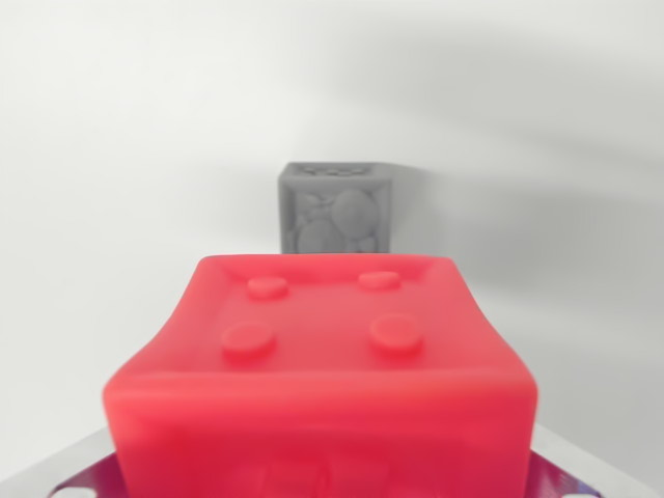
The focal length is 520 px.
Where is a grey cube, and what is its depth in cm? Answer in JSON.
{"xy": [333, 202], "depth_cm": 24.6}
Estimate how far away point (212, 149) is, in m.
0.290
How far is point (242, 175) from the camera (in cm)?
29.4
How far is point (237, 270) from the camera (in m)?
0.102
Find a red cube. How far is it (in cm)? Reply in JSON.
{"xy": [328, 357], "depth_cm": 7.3}
